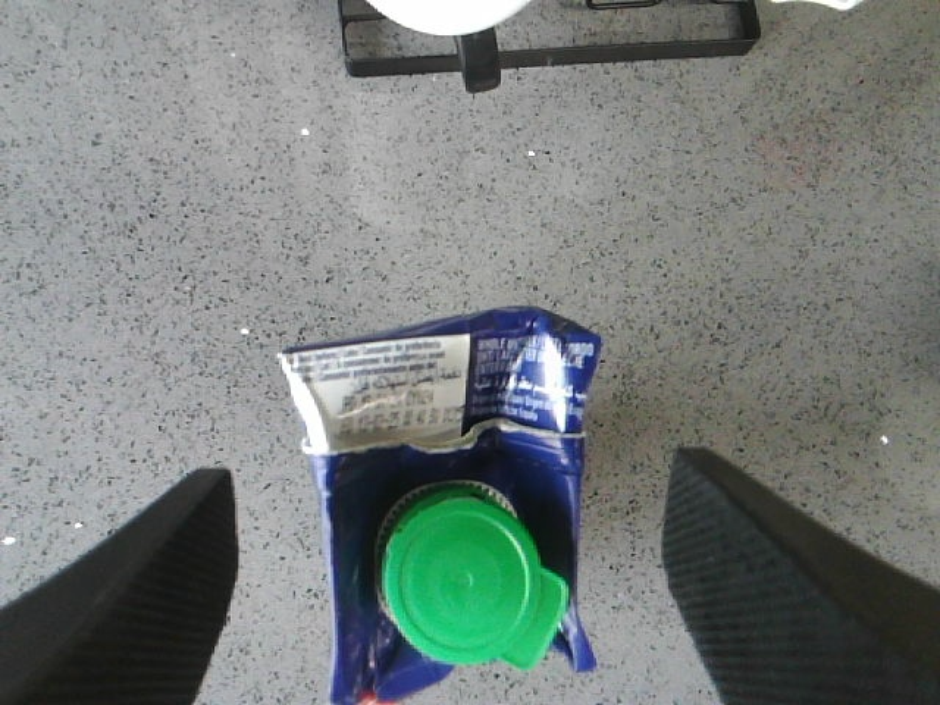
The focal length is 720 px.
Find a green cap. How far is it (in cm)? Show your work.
Location: (472, 595)
Opposite edges: (389, 539), (555, 630)
Size in pixels = sqrt((555 - 389)^2 + (630 - 539)^2) = 189 px
Real size: about 3.7 cm
Distance = focal length * real size / size in pixels = 720 * 3.7 / 189 = 14.1 cm
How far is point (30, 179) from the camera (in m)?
0.36
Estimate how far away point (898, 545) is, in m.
0.36
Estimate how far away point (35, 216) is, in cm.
35.6
